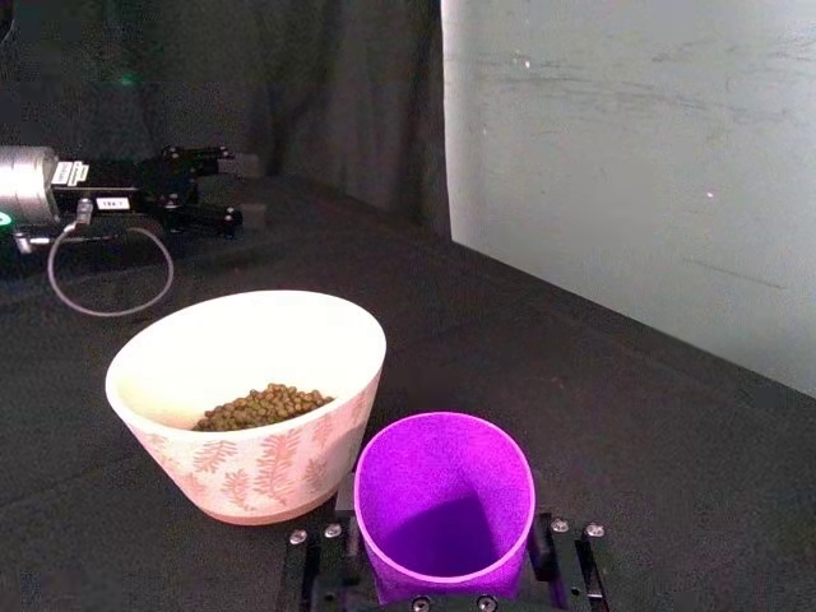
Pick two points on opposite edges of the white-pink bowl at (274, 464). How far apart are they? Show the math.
True size ~ 12.8 cm
Opposite edges: (164, 472), (363, 310)
Apparent size = sqrt((363 - 164)**2 + (472 - 310)**2) = 257 px
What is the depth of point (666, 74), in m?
0.624
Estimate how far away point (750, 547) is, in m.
0.235
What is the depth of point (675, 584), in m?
0.220
